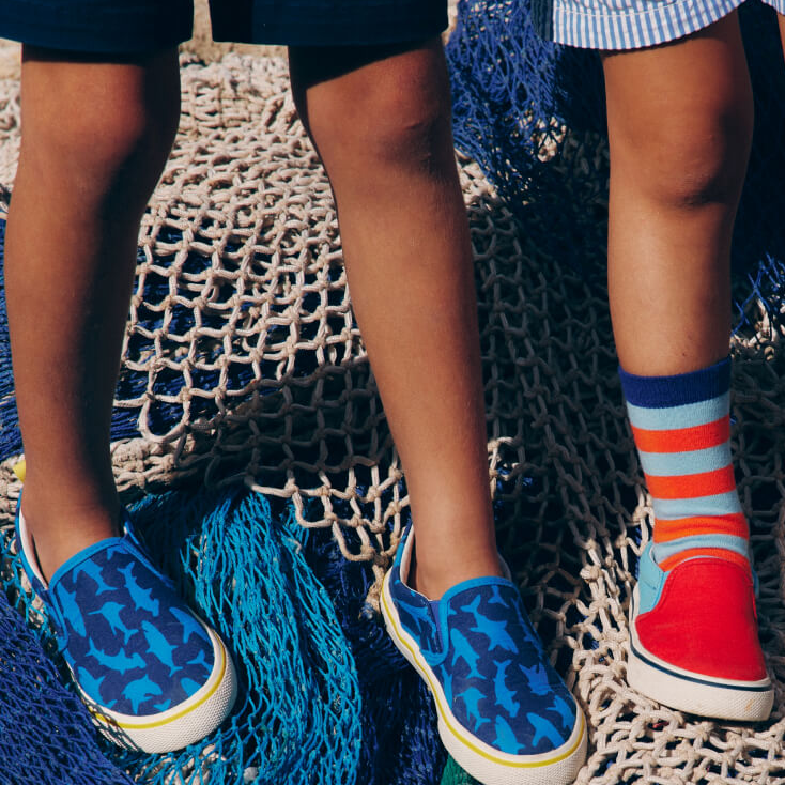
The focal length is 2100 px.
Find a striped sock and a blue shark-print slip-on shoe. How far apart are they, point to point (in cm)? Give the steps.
Striped sock: at (688, 463), depth: about 131.8 cm
Blue shark-print slip-on shoe: at (489, 679), depth: about 125.0 cm
Difference across the image: about 17.7 cm
Depth difference = 131.8 - 125.0 = 6.8 cm
Straight-line distance = sqrt(difference across the image^2 + depth difference^2) = sqrt(17.7^2 + 6.8^2) = 19.0 cm
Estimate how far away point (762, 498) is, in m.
1.463
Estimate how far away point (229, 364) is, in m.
1.437
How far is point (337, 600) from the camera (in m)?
1.375
